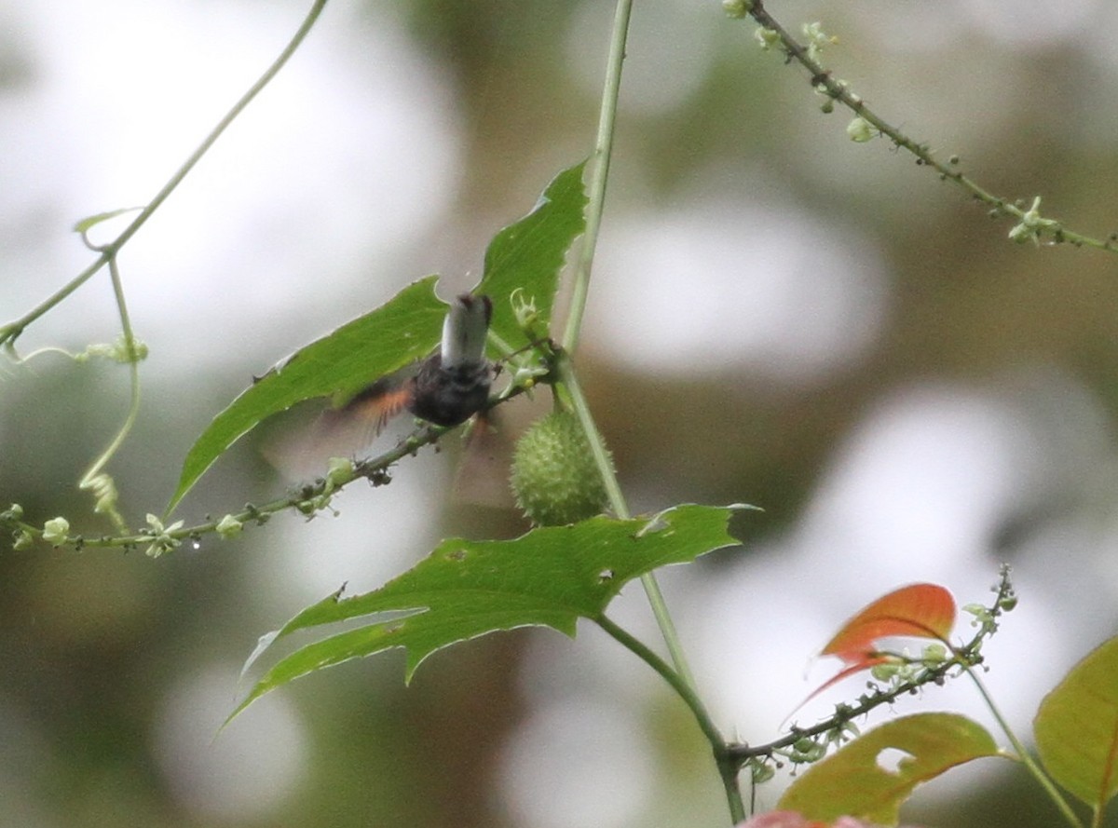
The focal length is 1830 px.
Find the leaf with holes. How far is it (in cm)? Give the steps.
Pixel: (498, 590)
Edges: (252, 658), (731, 514)
Apparent size = √((731 − 252)² + (658 − 514)²) = 500 px
Real size ≈ 11.4 cm
Distance from the camera = focal length × real size ÷ apparent size = 1830 × 11.4 ÷ 500 = 41.7 cm
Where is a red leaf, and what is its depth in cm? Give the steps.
Pixel: (885, 624)
Edges: (796, 706), (949, 592)
Apparent size = √((949 − 796)² + (706 − 592)²) = 191 px
Real size ≈ 4.0 cm
Distance from the camera = focal length × real size ÷ apparent size = 1830 × 4.0 ÷ 191 = 38.3 cm
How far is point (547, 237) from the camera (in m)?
0.466
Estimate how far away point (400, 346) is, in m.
0.477
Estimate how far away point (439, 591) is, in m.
0.417
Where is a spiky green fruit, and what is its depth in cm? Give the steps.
Pixel: (555, 473)
Edges: (547, 415), (565, 523)
Apparent size = √((565 − 547)² + (523 − 415)²) = 109 px
Real size ≈ 2.8 cm
Distance from the camera = focal length × real size ÷ apparent size = 1830 × 2.8 ÷ 109 = 47.0 cm
